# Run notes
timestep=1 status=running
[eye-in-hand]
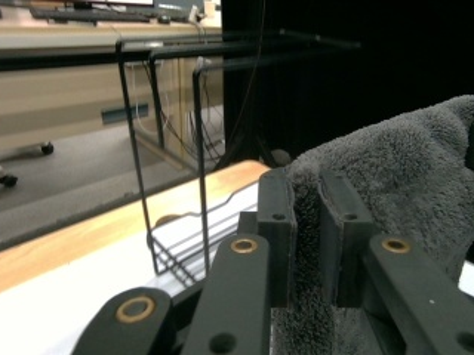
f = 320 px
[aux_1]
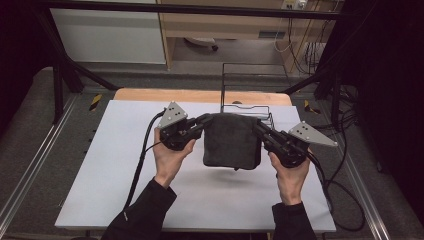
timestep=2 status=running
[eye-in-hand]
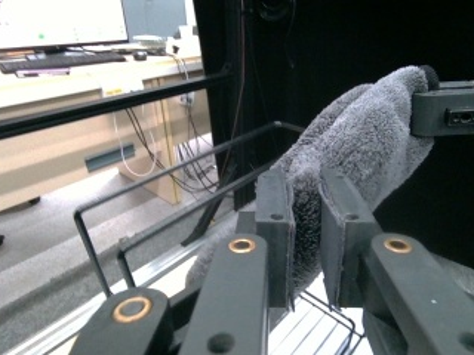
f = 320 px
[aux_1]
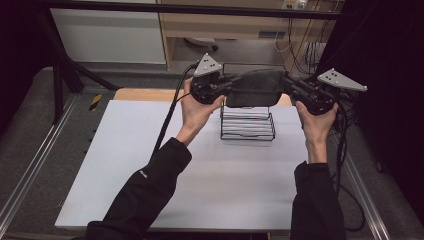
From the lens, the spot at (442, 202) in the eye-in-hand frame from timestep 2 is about 43 inches away.
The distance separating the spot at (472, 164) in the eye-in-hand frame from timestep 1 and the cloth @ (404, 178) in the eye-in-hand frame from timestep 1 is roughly 2 inches.
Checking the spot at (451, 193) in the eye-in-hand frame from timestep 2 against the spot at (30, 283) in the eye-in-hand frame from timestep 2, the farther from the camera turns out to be the spot at (30, 283) in the eye-in-hand frame from timestep 2.
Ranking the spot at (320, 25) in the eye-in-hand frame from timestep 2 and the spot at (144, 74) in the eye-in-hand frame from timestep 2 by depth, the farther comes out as the spot at (144, 74) in the eye-in-hand frame from timestep 2.
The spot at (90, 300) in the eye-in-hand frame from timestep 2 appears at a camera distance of 48 inches.
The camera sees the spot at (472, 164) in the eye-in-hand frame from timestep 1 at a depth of 6 inches.
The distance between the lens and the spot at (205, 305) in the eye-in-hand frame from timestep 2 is 2 inches.
